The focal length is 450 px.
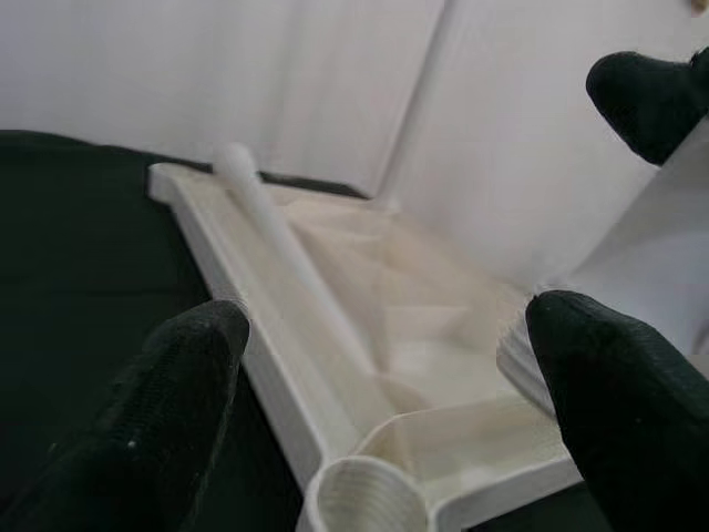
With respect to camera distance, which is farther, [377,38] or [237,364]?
[377,38]

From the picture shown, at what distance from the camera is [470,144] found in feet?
2.811

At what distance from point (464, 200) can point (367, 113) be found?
259 millimetres

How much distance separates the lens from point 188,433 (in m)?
0.069

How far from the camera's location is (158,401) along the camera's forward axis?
0.209 ft

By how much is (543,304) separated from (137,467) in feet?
0.259

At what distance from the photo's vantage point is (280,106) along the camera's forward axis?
0.784m

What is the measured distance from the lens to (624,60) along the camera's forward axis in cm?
15.6

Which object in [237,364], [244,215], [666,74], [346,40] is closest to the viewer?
[237,364]

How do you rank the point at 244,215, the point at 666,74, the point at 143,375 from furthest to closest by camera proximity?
1. the point at 244,215
2. the point at 666,74
3. the point at 143,375

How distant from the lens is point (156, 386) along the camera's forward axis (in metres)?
0.066

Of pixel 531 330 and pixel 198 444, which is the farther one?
pixel 531 330

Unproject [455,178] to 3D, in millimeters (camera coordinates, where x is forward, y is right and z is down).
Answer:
(885, 188, -168)

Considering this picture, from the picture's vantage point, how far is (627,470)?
0.066 m

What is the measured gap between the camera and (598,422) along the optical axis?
0.072 m

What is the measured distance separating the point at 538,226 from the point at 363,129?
39.0 cm

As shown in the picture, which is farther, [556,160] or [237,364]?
[556,160]

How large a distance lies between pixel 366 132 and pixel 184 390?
0.890 meters

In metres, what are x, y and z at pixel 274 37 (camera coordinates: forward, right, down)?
(0.724, -0.139, -0.368)

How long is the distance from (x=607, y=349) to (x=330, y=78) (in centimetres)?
82.5

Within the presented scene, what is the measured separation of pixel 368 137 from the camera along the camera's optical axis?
92.1 cm

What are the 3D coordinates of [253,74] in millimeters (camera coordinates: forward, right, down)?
(732, -175, -310)

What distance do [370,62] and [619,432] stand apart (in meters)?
0.878
